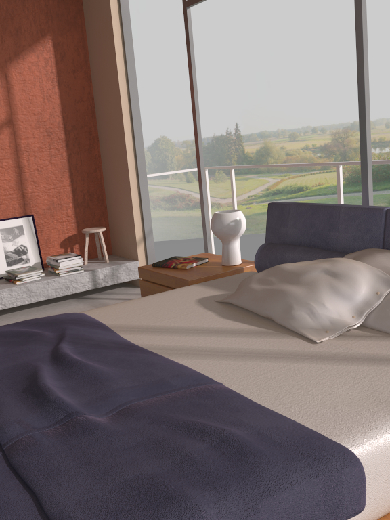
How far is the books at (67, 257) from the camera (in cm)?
569.0
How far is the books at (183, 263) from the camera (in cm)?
400.0
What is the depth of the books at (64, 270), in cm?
571.1
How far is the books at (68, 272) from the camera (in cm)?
570.9
